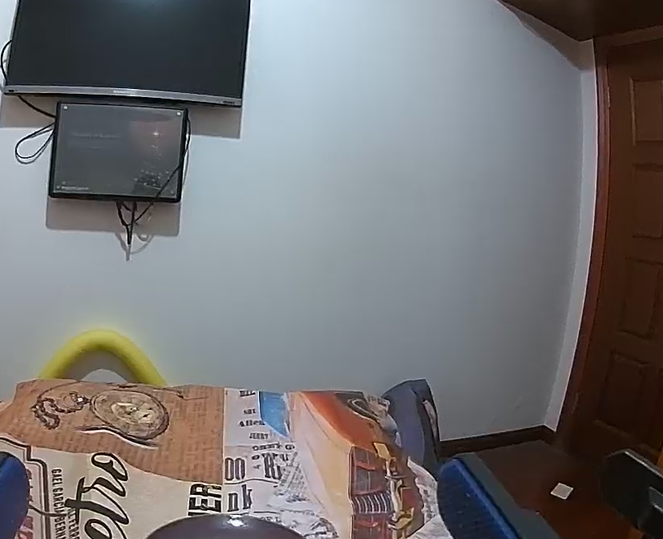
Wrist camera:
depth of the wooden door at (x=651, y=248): 6.1 feet
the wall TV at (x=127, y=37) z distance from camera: 4.2 feet
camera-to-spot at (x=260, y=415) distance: 2.6 feet
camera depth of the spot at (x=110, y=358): 4.6 feet
